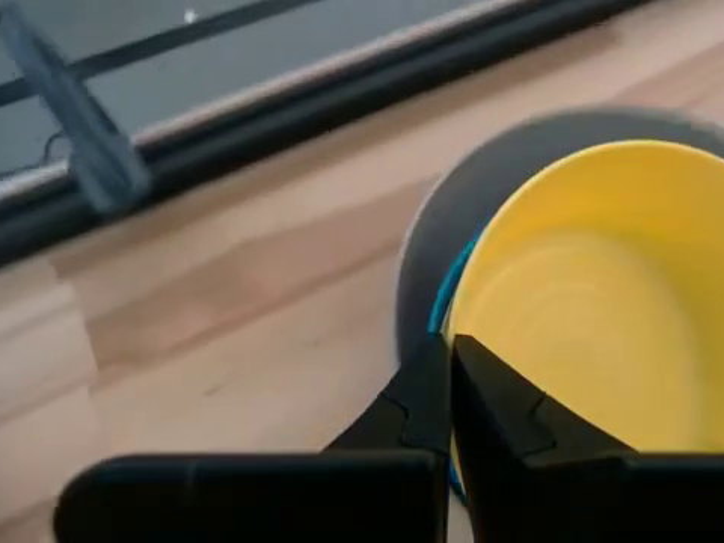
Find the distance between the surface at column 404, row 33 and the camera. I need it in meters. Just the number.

0.234

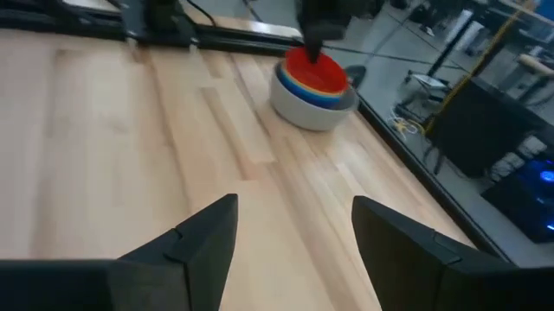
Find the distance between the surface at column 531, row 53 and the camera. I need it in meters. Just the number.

2.343

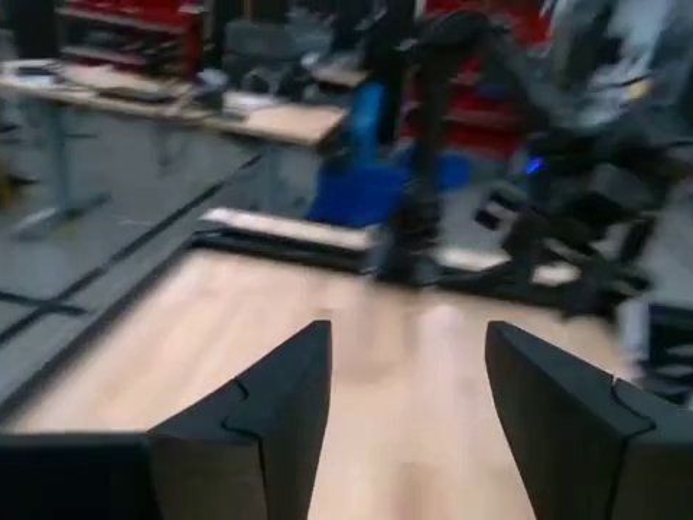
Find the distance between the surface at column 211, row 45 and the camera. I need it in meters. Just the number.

4.157

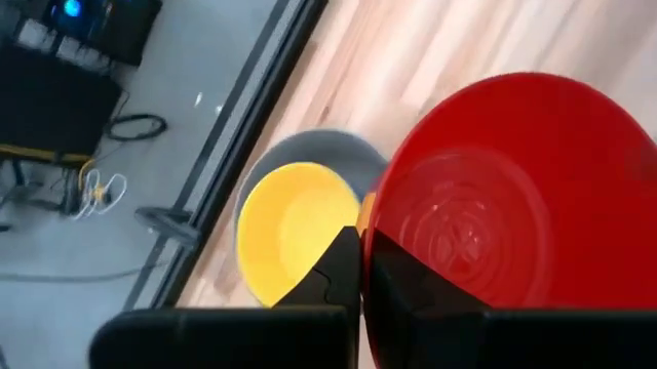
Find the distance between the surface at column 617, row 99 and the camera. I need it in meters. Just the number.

0.236

